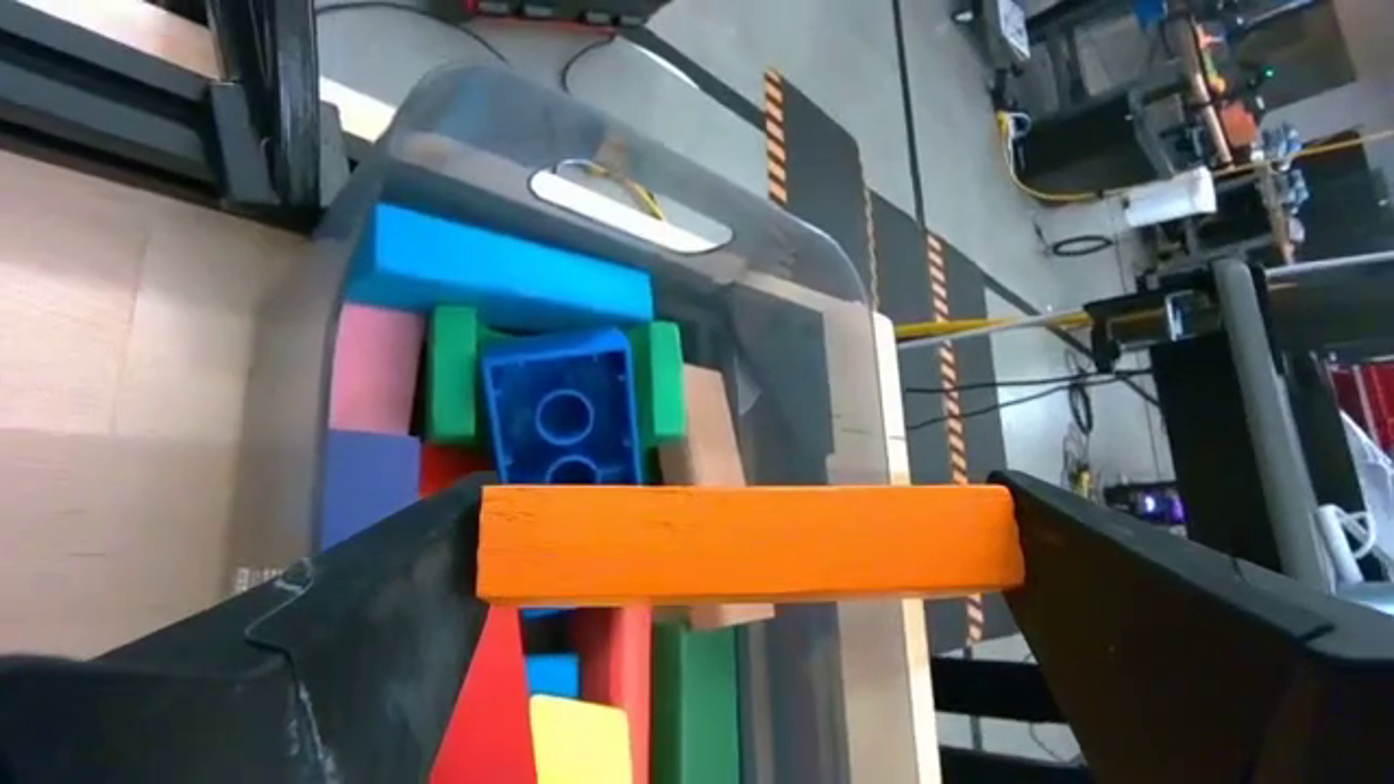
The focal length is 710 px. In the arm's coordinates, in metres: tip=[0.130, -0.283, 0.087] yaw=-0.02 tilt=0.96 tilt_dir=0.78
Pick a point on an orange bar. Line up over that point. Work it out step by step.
Orange bar: at (750, 543)
Where the gripper would land: (762, 508)
Offset right in the image ≈ -0.016 m
Offset up in the image ≈ -0.006 m
Image right, in the arm's axes = (cos(yaw), sin(yaw)) = (cos(-0.02), sin(-0.02)) = (1.000, -0.020)
Image up, in the arm's axes = (-sin(yaw), cos(yaw)) = (0.020, 1.000)
Move = offset right * image right + offset up * image up = -0.016 * (1.000, -0.020) + (-0.006) * (0.020, 1.000) = (-0.016, -0.006) m
New position = tip + move = (0.130, -0.283) + (-0.016, -0.006) = (0.114, -0.289) m
Length of the move = sqrt((-0.016)^2 + (-0.006)^2) = 0.017 m
Lined up to begin with (within 0.02 m)? 0.017 < 0.02, so yes
